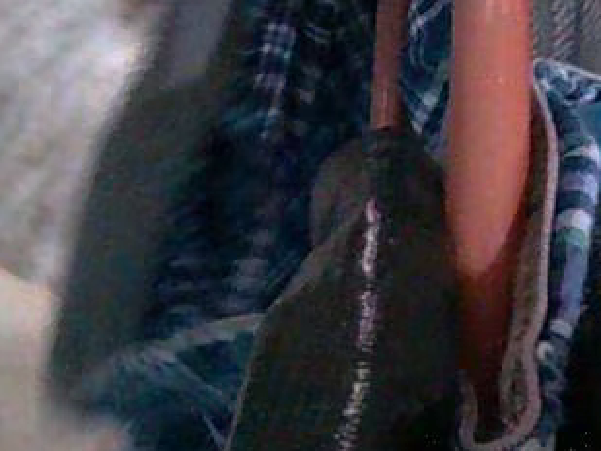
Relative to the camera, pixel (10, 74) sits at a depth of 1148 millimetres.
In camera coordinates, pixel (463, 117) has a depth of 70 millimetres.
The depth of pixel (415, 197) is 71 millimetres.
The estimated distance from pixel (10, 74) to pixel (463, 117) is 1175 millimetres.
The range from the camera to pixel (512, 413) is 64 millimetres.
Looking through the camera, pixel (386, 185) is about 72 millimetres away.
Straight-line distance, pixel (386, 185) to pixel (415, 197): 3 millimetres.
